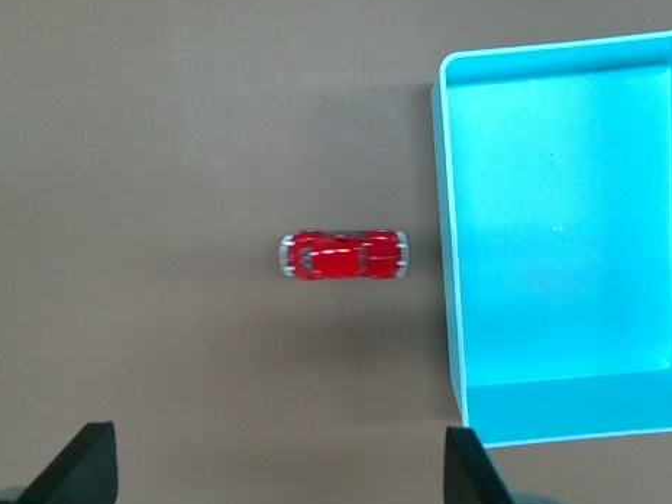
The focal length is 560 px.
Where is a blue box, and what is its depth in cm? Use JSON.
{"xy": [600, 161], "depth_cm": 52.5}
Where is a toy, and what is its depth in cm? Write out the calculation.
Pixel: (313, 255)
Edge pixels: (280, 255), (407, 255)
Span in the image = 407 - 280 = 127 px
Physical span ≈ 12.0 cm
Depth = focal length × physical span / span in the image = 560 × 12.0 / 127 = 52.9 cm
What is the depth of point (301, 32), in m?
0.520
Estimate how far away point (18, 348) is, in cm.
56.9
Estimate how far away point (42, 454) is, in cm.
58.5
